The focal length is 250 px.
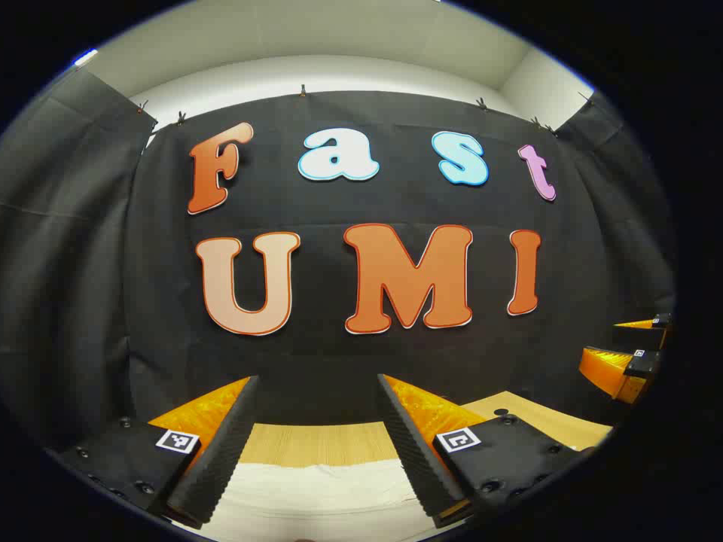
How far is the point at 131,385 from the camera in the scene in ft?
1.312

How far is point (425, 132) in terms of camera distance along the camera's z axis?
689 mm

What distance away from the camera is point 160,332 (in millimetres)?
520

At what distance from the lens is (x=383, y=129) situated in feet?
2.232

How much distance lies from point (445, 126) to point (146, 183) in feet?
3.613

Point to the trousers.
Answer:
[317,493]

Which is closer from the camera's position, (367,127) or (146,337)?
(146,337)

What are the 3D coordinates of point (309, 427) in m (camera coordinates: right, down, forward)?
(-0.140, 0.579, 0.618)

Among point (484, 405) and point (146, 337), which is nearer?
point (146, 337)

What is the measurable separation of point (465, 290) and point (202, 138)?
1.055m

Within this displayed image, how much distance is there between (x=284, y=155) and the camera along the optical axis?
0.643 meters

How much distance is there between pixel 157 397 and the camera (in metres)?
0.448

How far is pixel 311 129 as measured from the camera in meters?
0.665

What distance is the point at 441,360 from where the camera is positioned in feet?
2.149

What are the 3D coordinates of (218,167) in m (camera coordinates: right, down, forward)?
(-0.442, -0.389, 0.607)

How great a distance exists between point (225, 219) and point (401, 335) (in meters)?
0.630

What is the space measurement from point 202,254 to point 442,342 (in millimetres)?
758
